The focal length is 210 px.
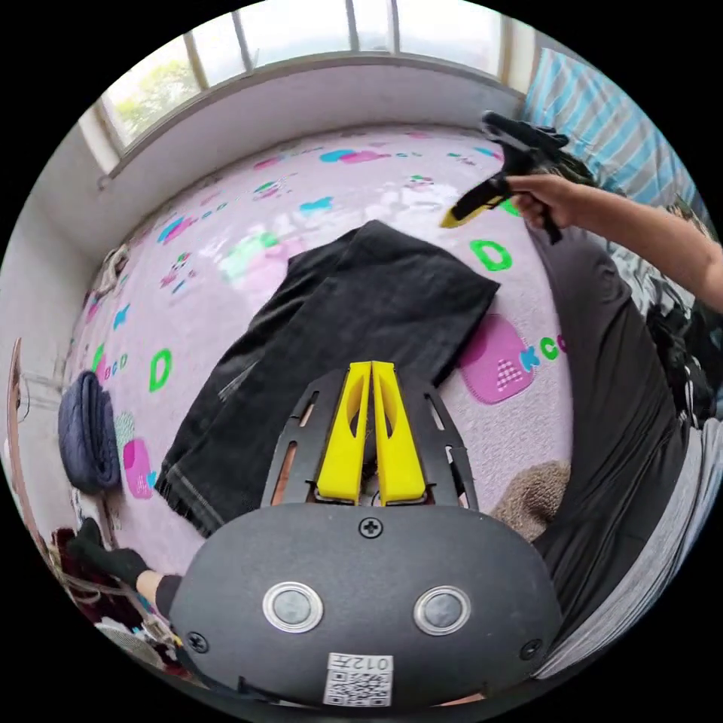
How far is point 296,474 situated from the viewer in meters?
0.064

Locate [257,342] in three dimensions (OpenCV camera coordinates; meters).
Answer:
(-0.132, -0.031, 0.240)

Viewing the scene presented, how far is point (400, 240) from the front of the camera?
255mm

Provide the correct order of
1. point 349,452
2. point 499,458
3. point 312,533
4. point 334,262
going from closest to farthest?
point 312,533 < point 349,452 < point 499,458 < point 334,262

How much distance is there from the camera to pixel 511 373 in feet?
0.739

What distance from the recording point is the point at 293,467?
6.6 cm

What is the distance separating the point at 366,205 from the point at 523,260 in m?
0.307

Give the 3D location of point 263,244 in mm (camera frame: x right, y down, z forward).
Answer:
(-183, -221, 320)

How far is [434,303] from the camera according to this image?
0.234 meters

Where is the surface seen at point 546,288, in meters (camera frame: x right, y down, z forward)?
(0.306, -0.132, 0.262)

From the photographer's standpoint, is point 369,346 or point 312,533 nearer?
point 312,533

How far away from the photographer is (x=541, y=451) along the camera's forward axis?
0.634 feet

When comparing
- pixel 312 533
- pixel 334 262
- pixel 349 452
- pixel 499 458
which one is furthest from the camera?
pixel 334 262

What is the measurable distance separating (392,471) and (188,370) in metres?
0.332

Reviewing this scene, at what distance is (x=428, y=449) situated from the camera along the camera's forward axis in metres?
0.073

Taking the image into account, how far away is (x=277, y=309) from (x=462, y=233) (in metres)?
0.326

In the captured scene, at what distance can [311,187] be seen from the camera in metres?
0.377

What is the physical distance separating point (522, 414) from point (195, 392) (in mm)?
430

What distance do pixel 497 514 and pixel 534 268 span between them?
1.245 feet

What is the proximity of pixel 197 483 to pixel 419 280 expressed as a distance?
0.347 meters

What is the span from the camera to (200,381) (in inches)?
9.66

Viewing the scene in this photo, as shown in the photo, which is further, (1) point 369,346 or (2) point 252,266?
(2) point 252,266
